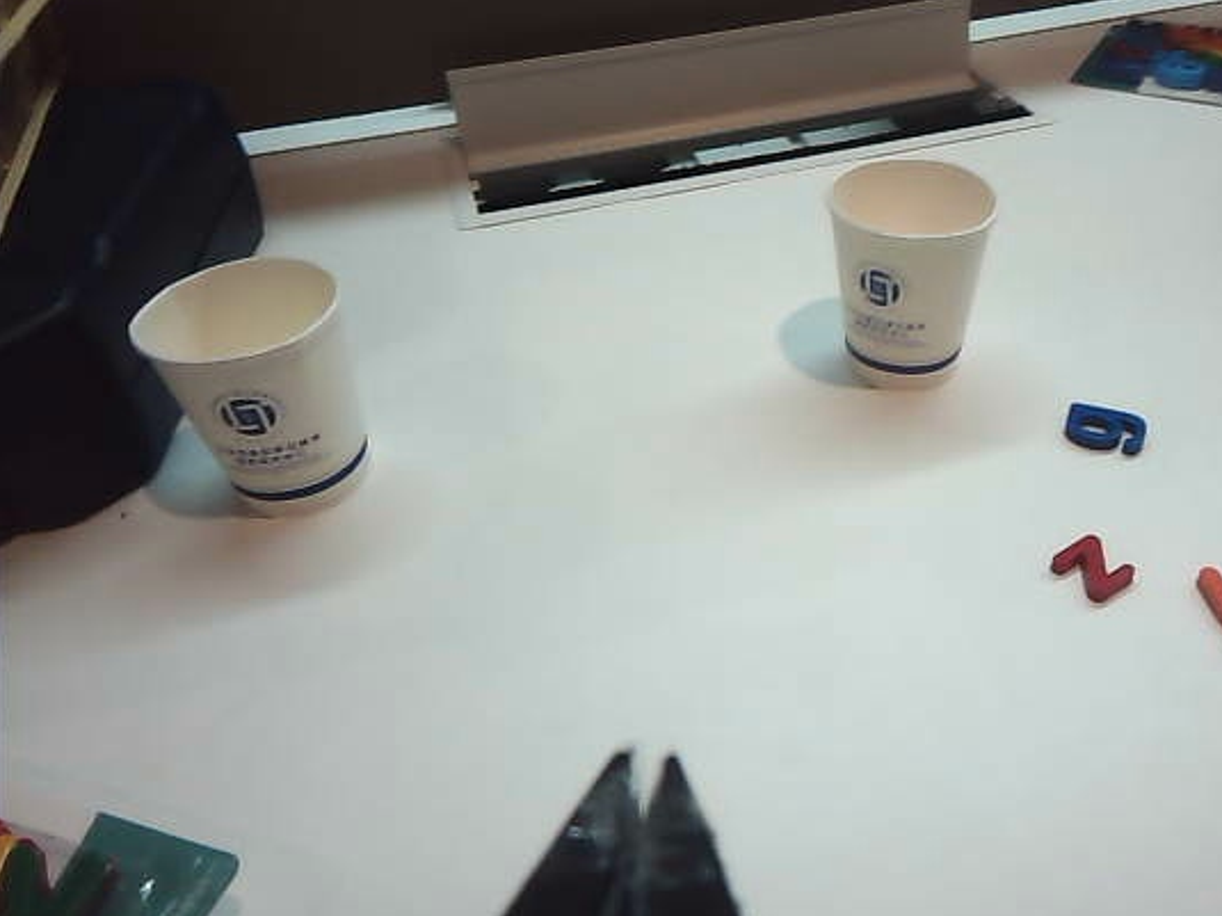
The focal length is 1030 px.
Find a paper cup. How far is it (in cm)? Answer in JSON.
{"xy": [259, 368], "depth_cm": 37.0}
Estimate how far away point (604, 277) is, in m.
0.561
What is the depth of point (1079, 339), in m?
0.495
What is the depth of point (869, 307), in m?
0.446
